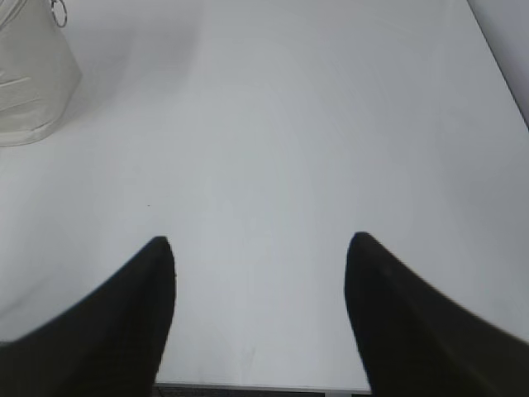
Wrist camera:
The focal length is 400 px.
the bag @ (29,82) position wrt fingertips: 0.21 m left / 0.00 m up / 0.29 m forward
